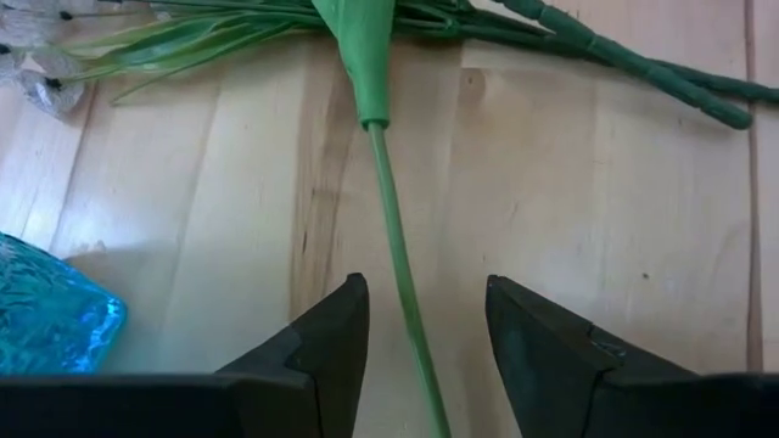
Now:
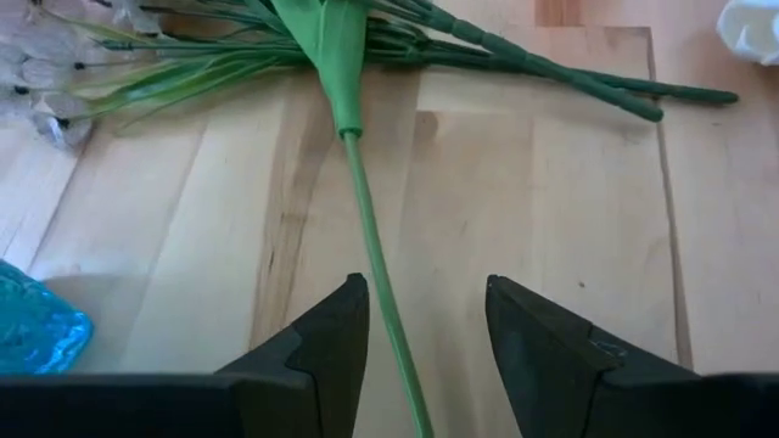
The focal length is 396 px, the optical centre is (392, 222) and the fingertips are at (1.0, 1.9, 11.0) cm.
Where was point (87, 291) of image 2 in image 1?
[115, 269]
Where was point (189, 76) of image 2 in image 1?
[190, 40]
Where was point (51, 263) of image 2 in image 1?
[74, 239]
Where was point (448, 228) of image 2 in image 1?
[497, 209]
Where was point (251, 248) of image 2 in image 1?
[281, 228]
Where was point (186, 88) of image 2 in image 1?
[189, 54]
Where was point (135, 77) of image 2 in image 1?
[130, 38]
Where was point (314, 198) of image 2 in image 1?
[347, 174]
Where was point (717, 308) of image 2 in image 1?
out of view
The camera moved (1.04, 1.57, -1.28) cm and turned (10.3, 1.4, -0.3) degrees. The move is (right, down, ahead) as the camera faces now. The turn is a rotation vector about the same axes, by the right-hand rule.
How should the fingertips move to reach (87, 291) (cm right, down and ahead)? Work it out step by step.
In image 1: (115, 269)
Lens distortion: small
With the camera's turn undone = (115, 269) rotated by (-10.3, -1.4, 0.3) degrees = (89, 344)
Parallax in y = 344 - 291 = 53 px
Pixels from centre = 344 - 222 = 122 px
Depth = (focal length * move down - pixels from centre * move ahead) / parallax = (396 * 1.57 - 122 * (-1.28)) / 53 = (621.72 - (-156.16)) / 53 = 777.88 / 53 = 14.7 cm
Right of the camera ≈ -11.5 cm
Down from the camera ≈ 2.6 cm
Offset = (right, down, depth) - fingertips = (-11.5, 2.6, 14.7) - (1.0, 1.9, 11.0) = (-12.5, 0.7, 3.7) cm
Between the fingers? no
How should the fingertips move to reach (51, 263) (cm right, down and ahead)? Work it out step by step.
In image 1: (74, 239)
Lens distortion: small
With the camera's turn undone = (74, 239) rotated by (-10.3, -1.4, 0.3) degrees = (49, 311)
Parallax in y = 311 - 263 = 48 px
Pixels from centre = 311 - 222 = 89 px
Depth = (focal length * move down - pixels from centre * move ahead) / parallax = (396 * 1.57 - 89 * (-1.28)) / 48 = (621.72 - (-113.92)) / 48 = 735.64 / 48 = 15.3 cm
Right of the camera ≈ -13.4 cm
Down from the camera ≈ 1.6 cm
Offset = (right, down, depth) - fingertips = (-13.4, 1.6, 15.3) - (1.0, 1.9, 11.0) = (-14.4, -0.3, 4.3) cm
Between the fingers? no
